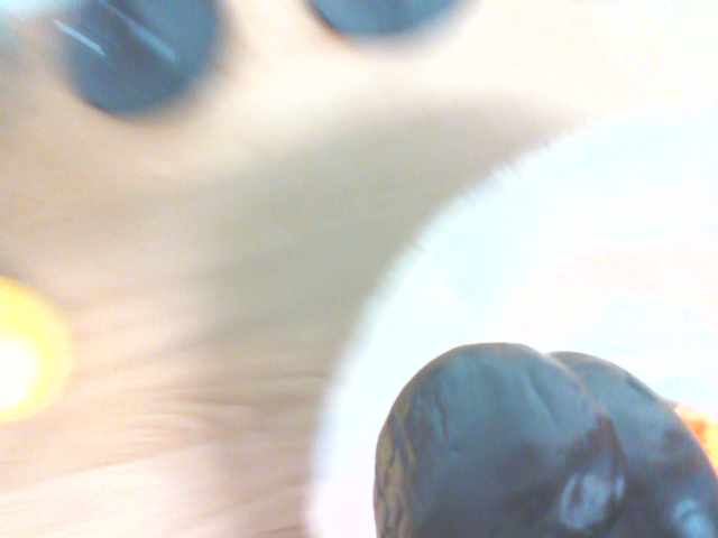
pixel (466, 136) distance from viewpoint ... 34.0 centimeters
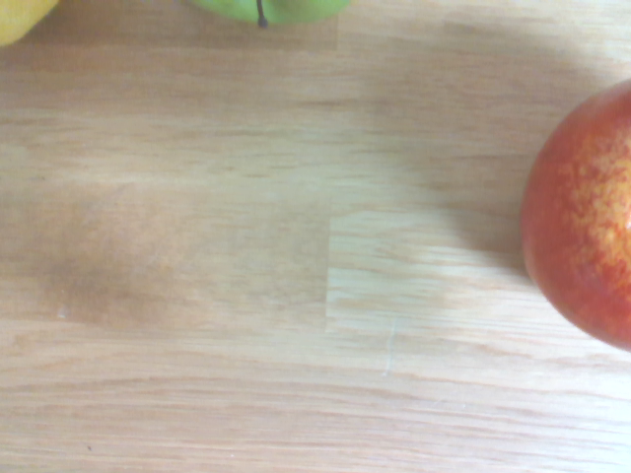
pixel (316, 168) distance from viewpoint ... 21.3 centimeters
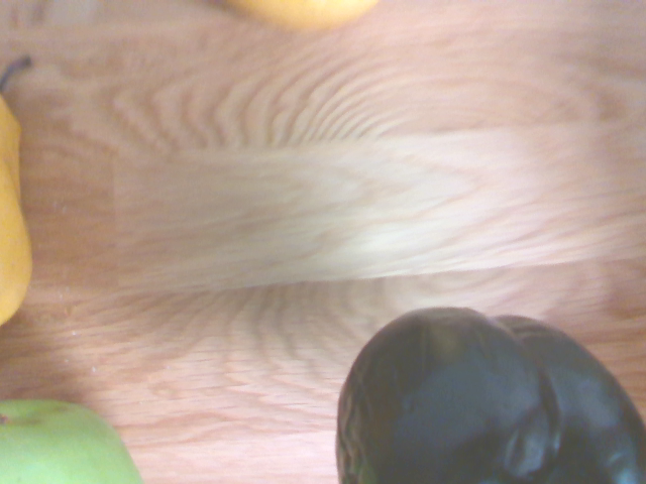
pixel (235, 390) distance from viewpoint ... 21.1 centimeters
